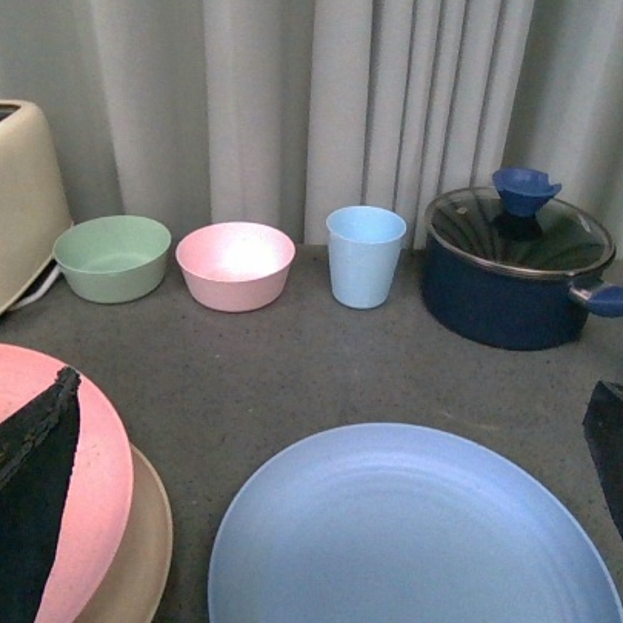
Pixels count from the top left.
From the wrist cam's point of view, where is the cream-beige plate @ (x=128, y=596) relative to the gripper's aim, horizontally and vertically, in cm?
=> I'd say 9.0 cm left and 25.6 cm down.
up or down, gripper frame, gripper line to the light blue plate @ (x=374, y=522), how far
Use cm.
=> Shift 26.8 cm down to line up.
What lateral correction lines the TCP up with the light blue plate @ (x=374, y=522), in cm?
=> From here, 5.3 cm right.
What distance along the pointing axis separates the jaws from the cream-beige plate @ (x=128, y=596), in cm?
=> Roughly 12.0 cm.
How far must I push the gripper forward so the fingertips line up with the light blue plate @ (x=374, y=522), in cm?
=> Around 17.7 cm forward.
